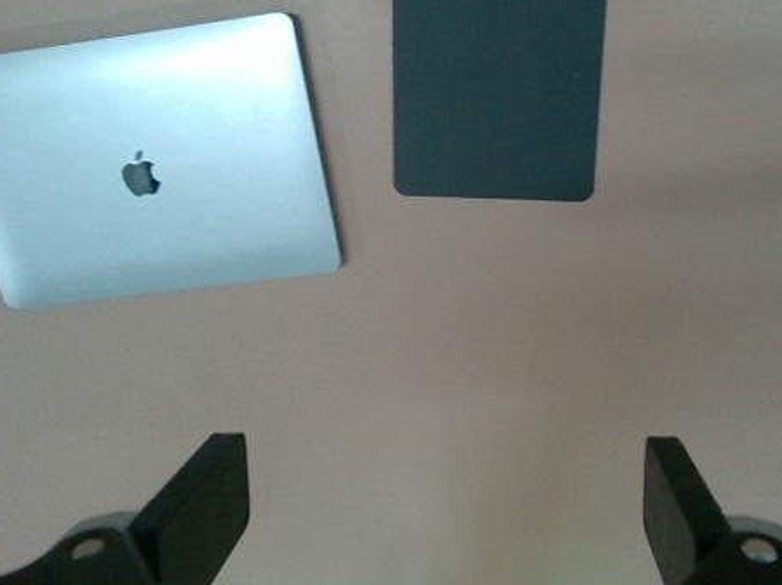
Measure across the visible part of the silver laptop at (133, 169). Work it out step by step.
Real span ≈ 21.3 cm
Endpoints: (114, 39), (152, 292)
Span in pixels = √((152 - 114)² + (292 - 39)²) = 256 px
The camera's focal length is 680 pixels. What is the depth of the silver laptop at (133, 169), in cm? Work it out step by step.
Depth = focal length × real span / span in pixels = 680 × 21.3 / 256 = 56.6 cm
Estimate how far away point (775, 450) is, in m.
0.62
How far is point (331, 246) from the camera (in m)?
0.57
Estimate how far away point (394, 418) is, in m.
0.62
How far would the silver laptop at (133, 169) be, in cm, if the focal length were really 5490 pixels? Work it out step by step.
Depth = focal length × real span / span in pixels = 5490 × 21.3 / 256 = 456.8 cm
